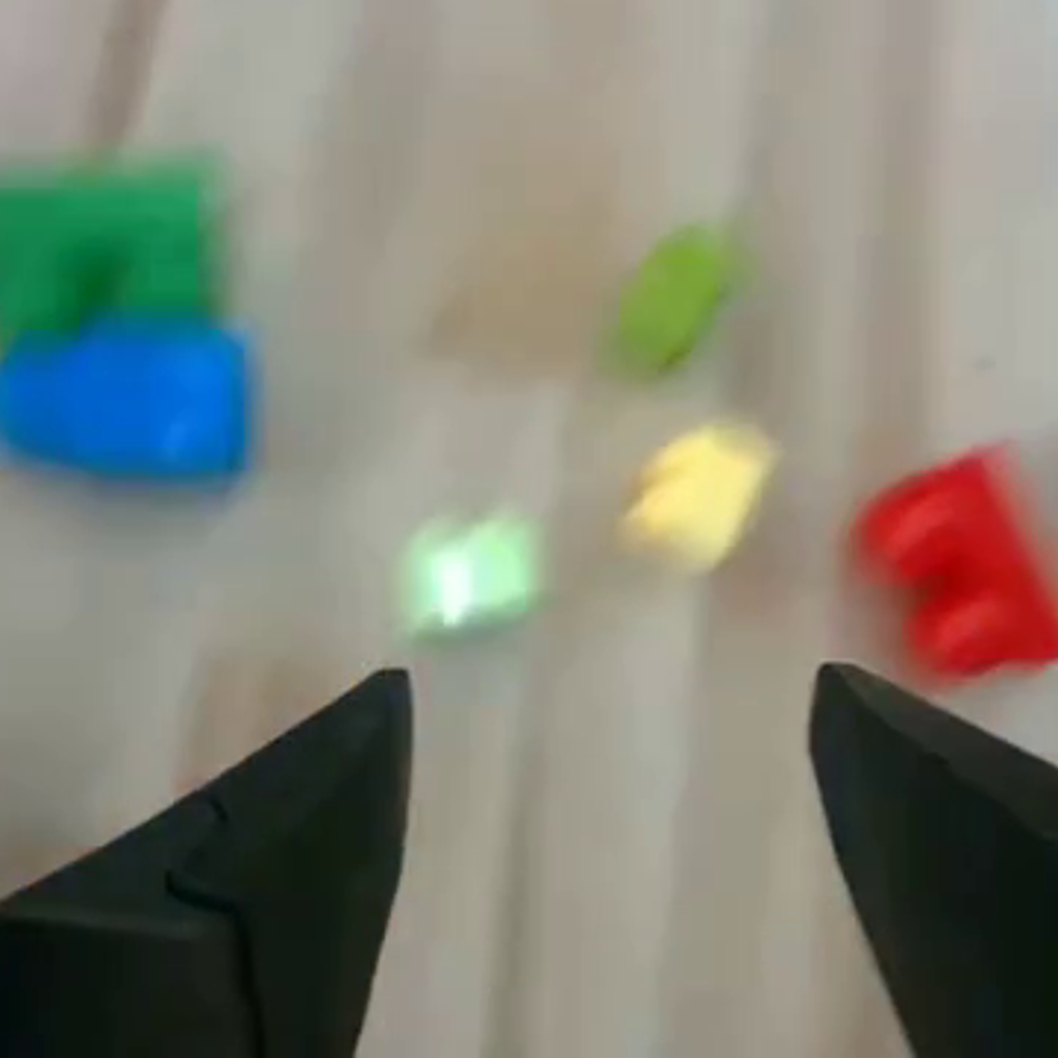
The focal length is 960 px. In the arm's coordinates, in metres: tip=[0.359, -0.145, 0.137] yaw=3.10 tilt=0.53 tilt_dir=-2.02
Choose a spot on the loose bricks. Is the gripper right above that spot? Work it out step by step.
Loose bricks: pixel (471, 577)
Spot straight below the gripper: (446, 683)
Error right in the image ≈ 0.002 m
Error up in the image ≈ 0.026 m
Image right, in the arm's axes = (cos(yaw), sin(yaw)) = (cos(3.10), sin(3.10)) = (-0.999, 0.042)
Image up, in the arm's axes = (-sin(yaw), cos(yaw)) = (-0.042, -0.999)
Move = error right × image right + error up × image up = 0.002 × (-0.999, 0.042) + 0.026 × (-0.042, -0.999) = (-0.003, -0.026) m
New position = tip + move = (0.359, -0.145) + (-0.003, -0.026) = (0.356, -0.171) m
Length of the move = √((-0.003)² + (-0.026)²) = 0.026 m
Lined up (within 0.02 m)? 0.026 ≥ 0.02, so no
